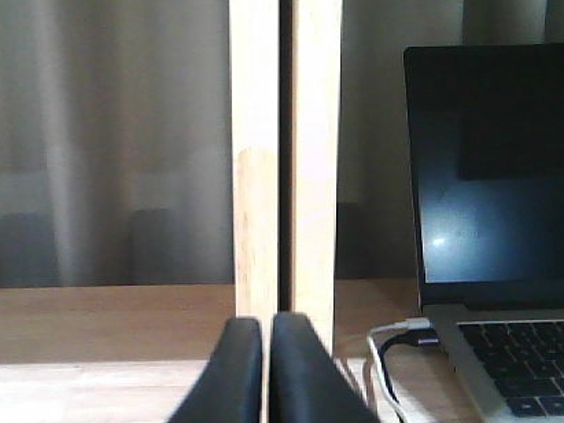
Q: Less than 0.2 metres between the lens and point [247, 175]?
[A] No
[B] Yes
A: A
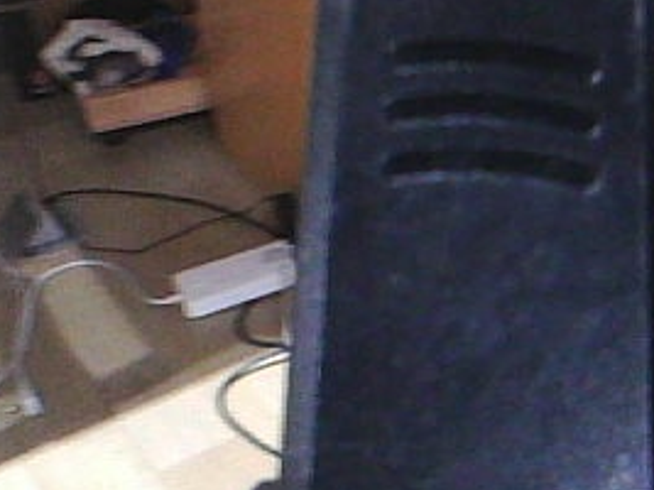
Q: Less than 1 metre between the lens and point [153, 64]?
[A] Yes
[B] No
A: B
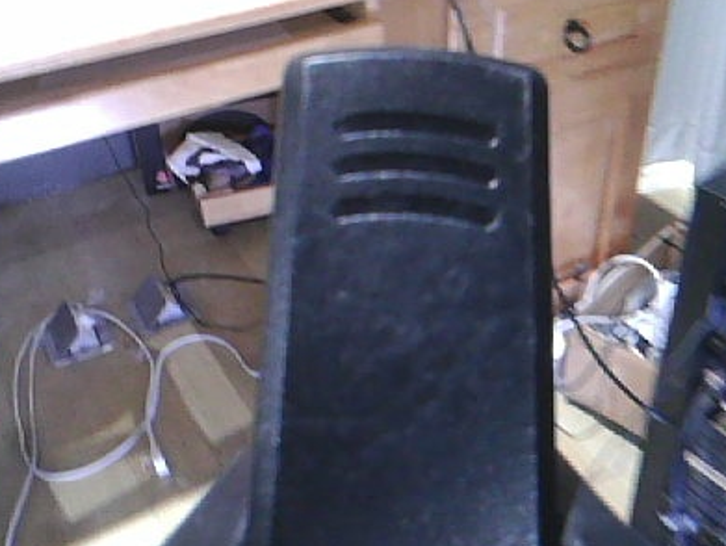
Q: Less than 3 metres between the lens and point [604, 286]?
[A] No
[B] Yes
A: B
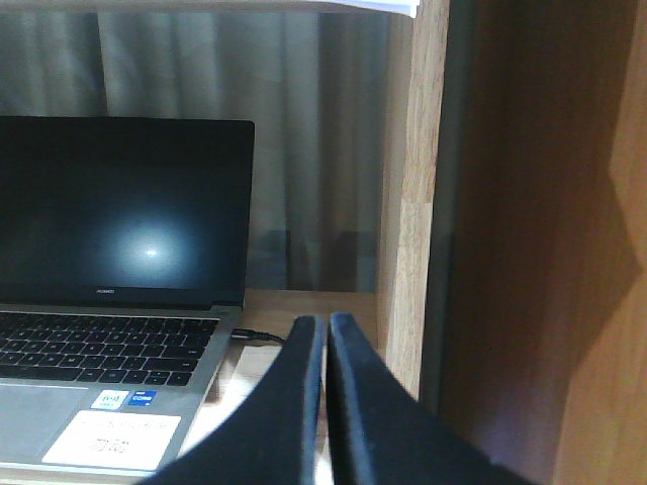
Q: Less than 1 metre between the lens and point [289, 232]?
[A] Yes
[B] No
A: A
